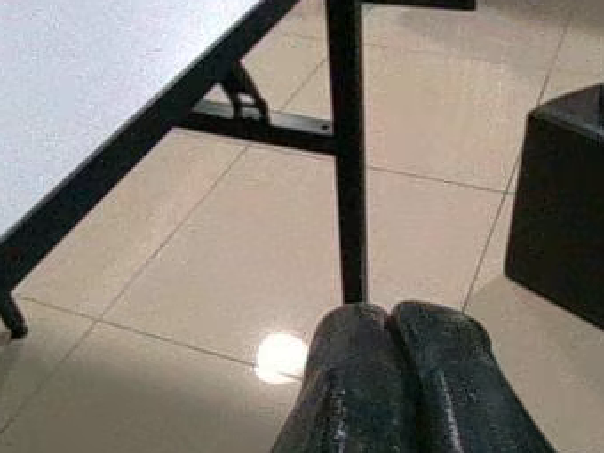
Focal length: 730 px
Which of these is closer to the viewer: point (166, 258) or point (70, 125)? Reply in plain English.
Point (70, 125) sits closer.

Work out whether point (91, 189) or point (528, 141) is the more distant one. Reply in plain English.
It's point (528, 141).

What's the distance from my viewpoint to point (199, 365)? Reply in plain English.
Depth: 41.2 inches.

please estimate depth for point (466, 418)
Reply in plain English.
About 2.6 inches.

